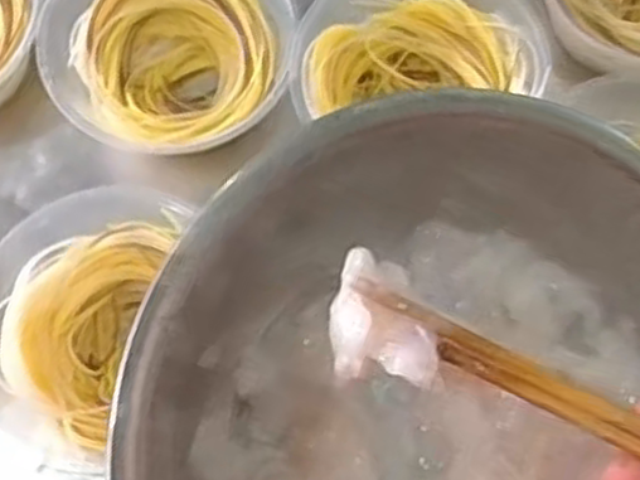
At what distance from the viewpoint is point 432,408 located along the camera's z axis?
0.44 metres

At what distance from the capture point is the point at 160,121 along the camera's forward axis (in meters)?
0.62

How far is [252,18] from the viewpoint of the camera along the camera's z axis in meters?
0.64

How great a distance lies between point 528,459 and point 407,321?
0.14 meters

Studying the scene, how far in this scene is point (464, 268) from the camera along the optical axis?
17.85 inches

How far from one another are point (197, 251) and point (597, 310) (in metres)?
0.22

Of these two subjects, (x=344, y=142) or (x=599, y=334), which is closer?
(x=344, y=142)

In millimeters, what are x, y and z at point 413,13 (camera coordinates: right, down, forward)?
(65, -157, 637)

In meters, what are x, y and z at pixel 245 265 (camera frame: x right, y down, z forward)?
(-0.032, 0.011, 0.395)

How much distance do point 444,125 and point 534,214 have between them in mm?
88

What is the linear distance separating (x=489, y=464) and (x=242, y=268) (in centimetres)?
15.1

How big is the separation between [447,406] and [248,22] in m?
0.32

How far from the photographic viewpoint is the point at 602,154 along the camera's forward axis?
0.38 meters

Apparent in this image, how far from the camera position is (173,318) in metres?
0.33

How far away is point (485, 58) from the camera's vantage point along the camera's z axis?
24.75 inches

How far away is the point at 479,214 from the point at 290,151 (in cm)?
13.3

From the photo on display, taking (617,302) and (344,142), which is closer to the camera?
(344,142)

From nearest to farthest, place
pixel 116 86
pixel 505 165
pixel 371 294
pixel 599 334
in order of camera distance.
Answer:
pixel 371 294 < pixel 505 165 < pixel 599 334 < pixel 116 86

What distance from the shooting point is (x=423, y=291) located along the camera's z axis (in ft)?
1.50

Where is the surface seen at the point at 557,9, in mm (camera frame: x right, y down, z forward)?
(166, -161, 638)

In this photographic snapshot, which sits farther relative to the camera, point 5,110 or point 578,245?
point 5,110

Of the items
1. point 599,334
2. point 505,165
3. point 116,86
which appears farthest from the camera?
point 116,86

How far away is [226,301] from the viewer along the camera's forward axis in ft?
1.32
